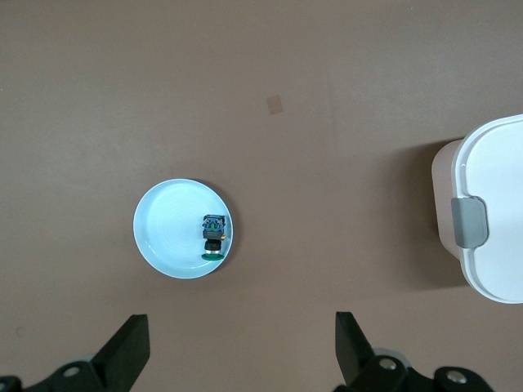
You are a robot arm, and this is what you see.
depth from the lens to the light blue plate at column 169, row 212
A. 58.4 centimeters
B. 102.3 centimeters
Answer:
A. 58.4 centimeters
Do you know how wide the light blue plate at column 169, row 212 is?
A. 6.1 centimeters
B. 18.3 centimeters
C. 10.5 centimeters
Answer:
B. 18.3 centimeters
